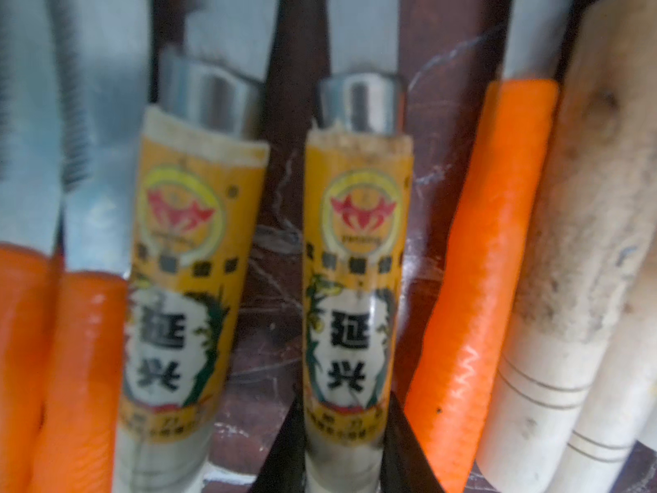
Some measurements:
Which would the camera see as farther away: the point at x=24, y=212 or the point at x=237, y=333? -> The point at x=237, y=333.
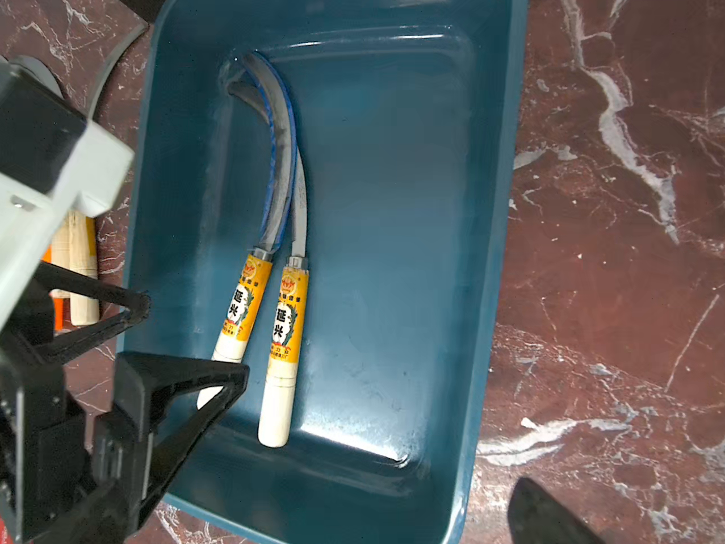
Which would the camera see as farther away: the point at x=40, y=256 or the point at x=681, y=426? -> The point at x=681, y=426.
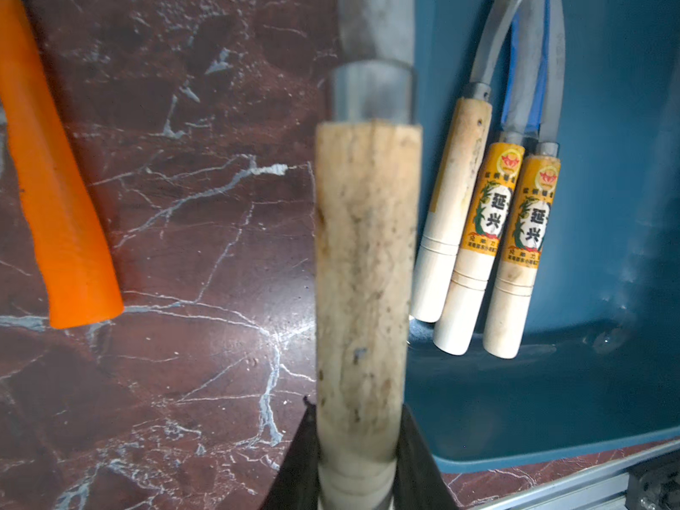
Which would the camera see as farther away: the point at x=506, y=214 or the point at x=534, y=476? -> The point at x=534, y=476.
